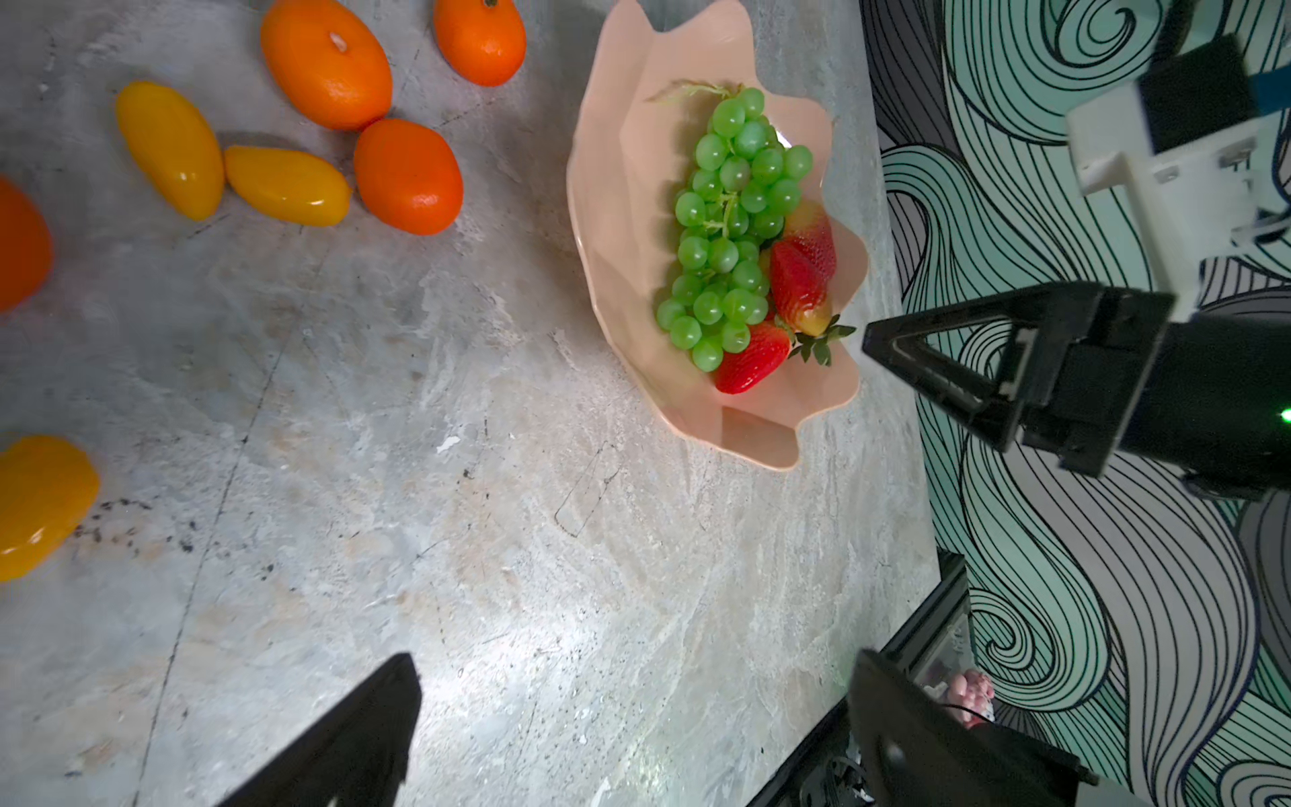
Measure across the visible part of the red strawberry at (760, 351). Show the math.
Physical size ≈ 5.2 cm
Opposite edges: (725, 393), (781, 327)
Size in pixels = sqrt((781 - 725)^2 + (393 - 327)^2) = 87 px
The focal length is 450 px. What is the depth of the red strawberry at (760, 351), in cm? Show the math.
Depth = focal length * physical size / size in pixels = 450 * 5.2 / 87 = 26.9 cm
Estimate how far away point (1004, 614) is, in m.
0.572
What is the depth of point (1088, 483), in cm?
49.0
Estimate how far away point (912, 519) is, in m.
0.510
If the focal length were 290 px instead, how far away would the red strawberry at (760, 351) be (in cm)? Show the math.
Depth = focal length * physical size / size in pixels = 290 * 5.2 / 87 = 17.3 cm
